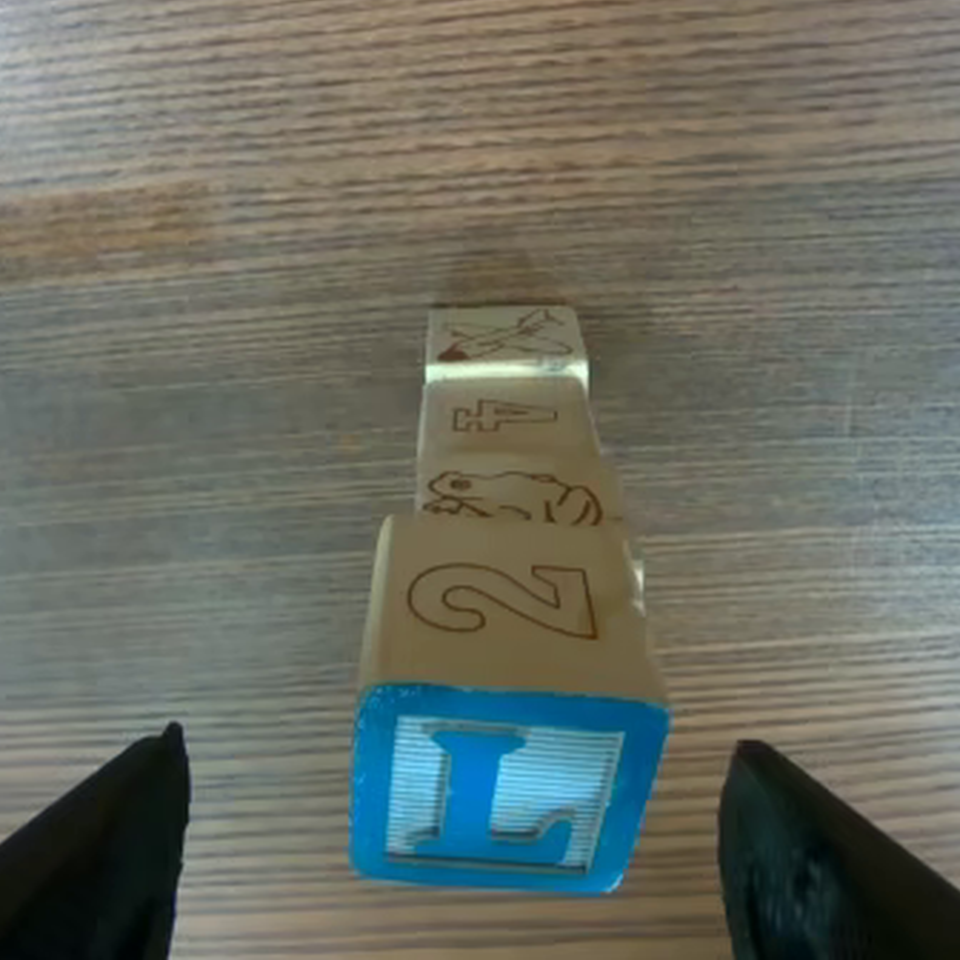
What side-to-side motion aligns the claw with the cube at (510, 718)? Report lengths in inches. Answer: 0.2 inches to the right.
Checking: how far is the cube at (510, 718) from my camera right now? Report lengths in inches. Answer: Approximately 3.6 inches.
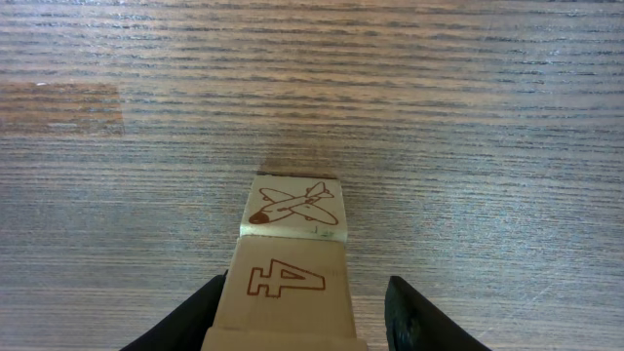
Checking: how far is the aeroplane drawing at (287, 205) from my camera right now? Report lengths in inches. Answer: Approximately 3.8 inches.
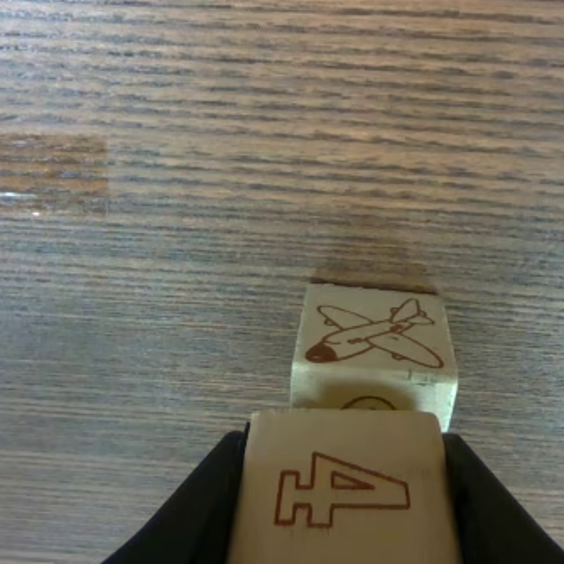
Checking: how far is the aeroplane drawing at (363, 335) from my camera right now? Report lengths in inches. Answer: Approximately 4.2 inches.
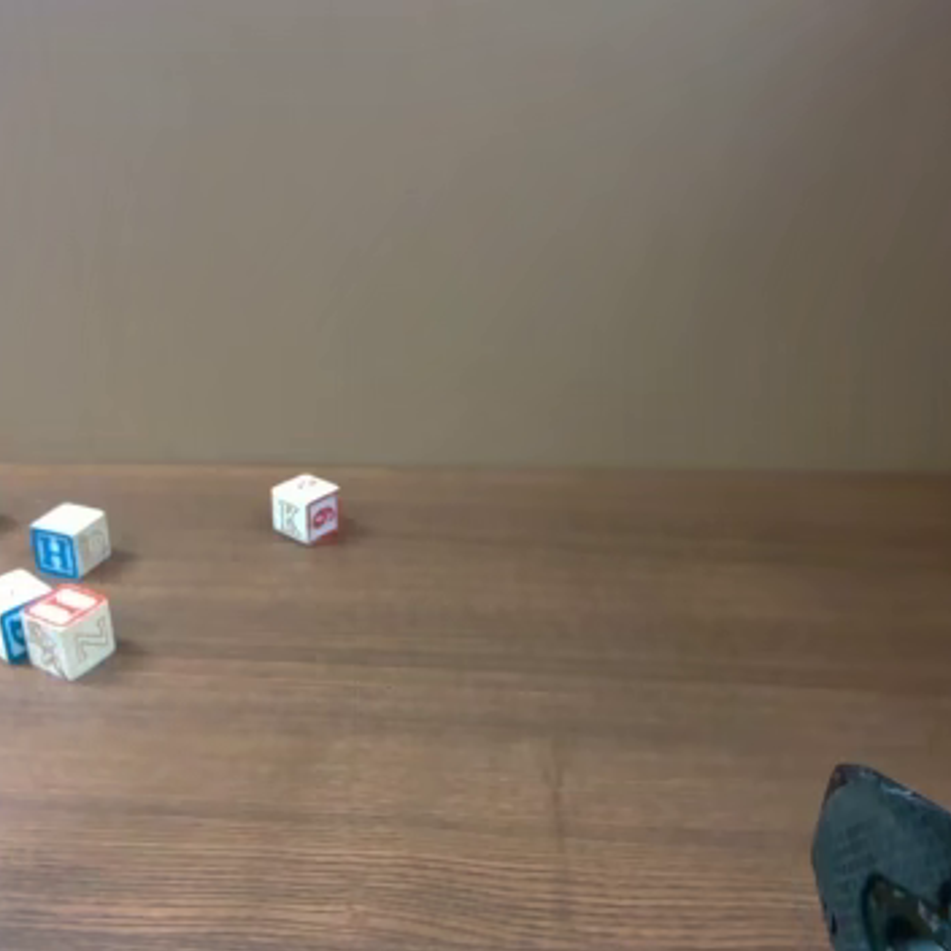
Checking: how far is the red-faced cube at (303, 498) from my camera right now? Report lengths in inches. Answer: Approximately 20.7 inches.
